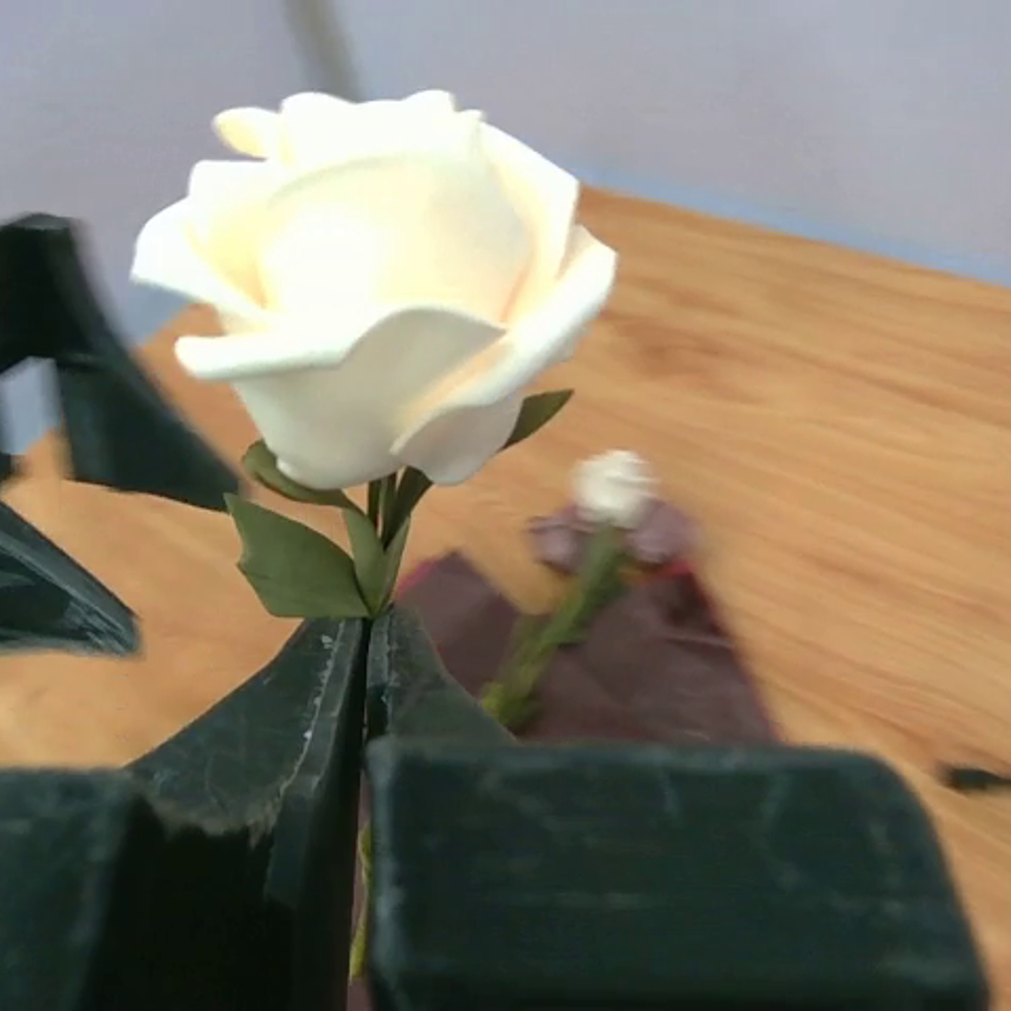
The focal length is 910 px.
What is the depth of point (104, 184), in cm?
80.3
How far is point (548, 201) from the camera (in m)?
0.094
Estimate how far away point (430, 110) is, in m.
0.088
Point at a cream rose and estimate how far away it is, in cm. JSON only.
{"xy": [386, 253], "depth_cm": 8.6}
